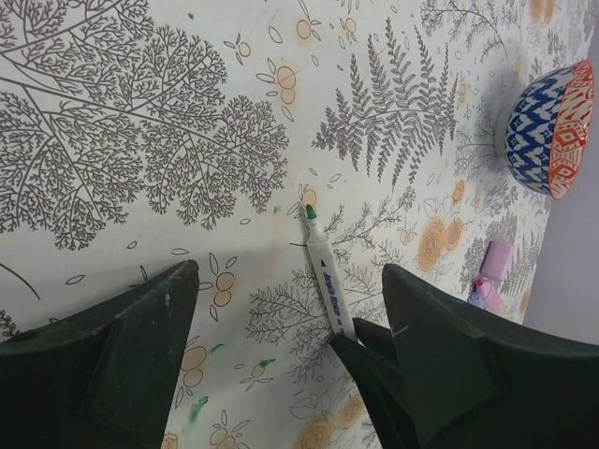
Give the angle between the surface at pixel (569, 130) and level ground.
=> 74°
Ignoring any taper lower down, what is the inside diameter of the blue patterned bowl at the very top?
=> 11.1 centimetres
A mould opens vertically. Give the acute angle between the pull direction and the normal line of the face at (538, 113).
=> 73°
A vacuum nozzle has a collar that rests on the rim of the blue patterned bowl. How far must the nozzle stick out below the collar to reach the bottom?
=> 5.1 centimetres
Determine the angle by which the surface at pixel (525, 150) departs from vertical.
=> 20°
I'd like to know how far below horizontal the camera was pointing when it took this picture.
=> 44°
